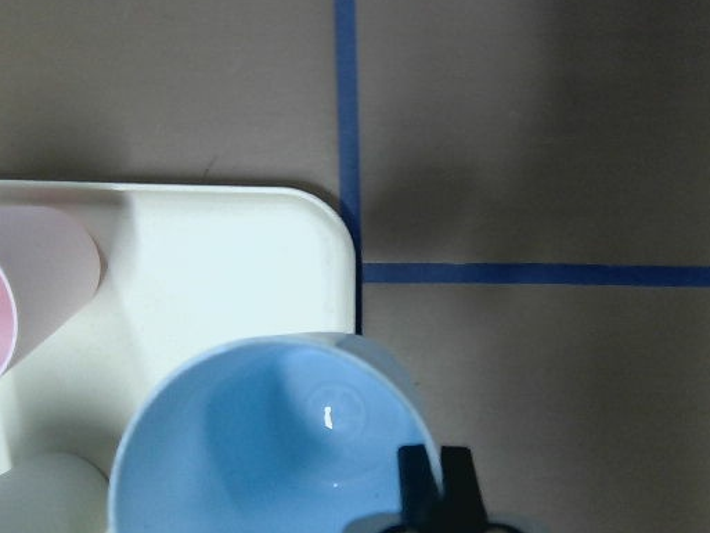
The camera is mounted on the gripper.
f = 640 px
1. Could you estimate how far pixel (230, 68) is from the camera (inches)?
11.5 in.
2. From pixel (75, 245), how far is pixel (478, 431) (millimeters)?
207 mm.
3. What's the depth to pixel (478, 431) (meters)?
0.315 m.
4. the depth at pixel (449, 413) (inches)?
12.4 in.
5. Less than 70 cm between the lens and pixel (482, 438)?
Yes.
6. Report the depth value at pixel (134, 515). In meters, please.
0.167 m.
